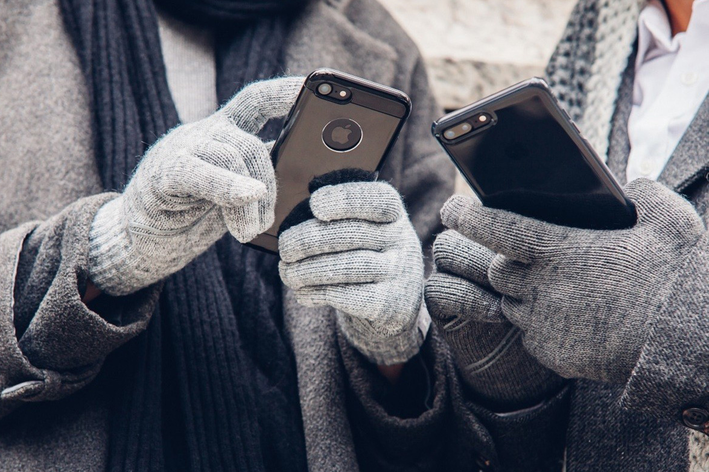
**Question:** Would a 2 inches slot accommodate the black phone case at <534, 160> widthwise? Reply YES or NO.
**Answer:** NO

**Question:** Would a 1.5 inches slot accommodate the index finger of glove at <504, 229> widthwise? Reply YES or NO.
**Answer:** YES

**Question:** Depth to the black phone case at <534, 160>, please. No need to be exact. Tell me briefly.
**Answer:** Depth: 26 inches.

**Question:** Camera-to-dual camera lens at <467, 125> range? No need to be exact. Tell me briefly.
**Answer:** 26 inches from the camera.

